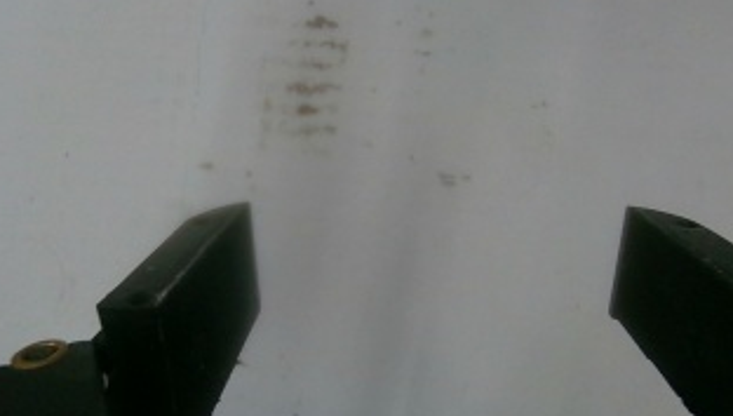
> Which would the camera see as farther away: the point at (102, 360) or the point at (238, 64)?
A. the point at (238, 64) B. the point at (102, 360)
A
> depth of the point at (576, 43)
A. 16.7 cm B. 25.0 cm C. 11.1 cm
B
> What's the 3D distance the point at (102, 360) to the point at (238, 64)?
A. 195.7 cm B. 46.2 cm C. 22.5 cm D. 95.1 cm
C
